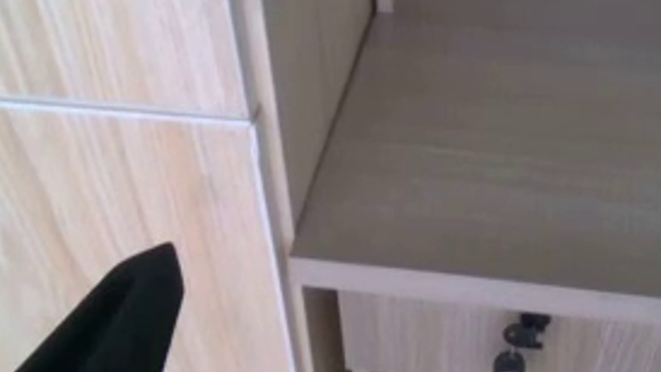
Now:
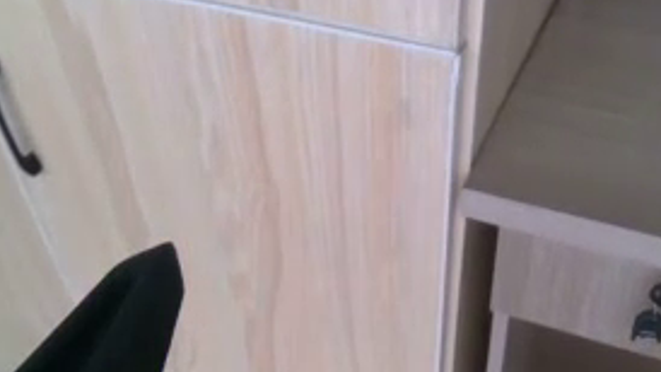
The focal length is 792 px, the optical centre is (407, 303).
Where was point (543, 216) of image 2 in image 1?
[381, 274]
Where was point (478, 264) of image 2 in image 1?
[323, 327]
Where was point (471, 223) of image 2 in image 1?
[307, 290]
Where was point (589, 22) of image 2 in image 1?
[402, 50]
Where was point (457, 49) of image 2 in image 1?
[250, 117]
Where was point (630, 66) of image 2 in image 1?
[450, 93]
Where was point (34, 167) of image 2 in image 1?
out of view
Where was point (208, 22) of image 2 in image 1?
out of view
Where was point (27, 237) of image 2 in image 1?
out of view
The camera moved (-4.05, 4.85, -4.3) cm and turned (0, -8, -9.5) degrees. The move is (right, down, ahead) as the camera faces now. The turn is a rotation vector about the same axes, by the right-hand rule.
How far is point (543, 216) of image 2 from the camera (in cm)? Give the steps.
In image 1: (381, 274)
Lens distortion: small
With the camera's turn undone = (381, 274) rotated by (0, 8, 9.5) degrees = (497, 279)
Shift in y = 279 - 216 = 63 px
Pixels from centre = 279 - 303 = -24 px
Depth = (focal length · move down - pixels from centre · move ahead) / shift = (792 · 4.85 - (-24) · (-4.3)) / 63 = (3841.2 - 103.2) / 63 = 3738 / 63 = 59.3 cm
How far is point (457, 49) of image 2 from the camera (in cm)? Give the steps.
In image 1: (250, 117)
Lens distortion: small
With the camera's turn undone = (250, 117) rotated by (0, 8, 9.5) degrees = (394, 106)
Shift in x = 394 - 457 = -63 px
Pixels from centre = 394 - 407 = -13 px
Depth = (focal length · move right - pixels from centre · move ahead) / shift = (792 · (-4.05) - (-13) · (-4.3)) / (-63) = (-3207.6 - 55.9) / (-63) = -3263.5 / (-63) = 51.8 cm
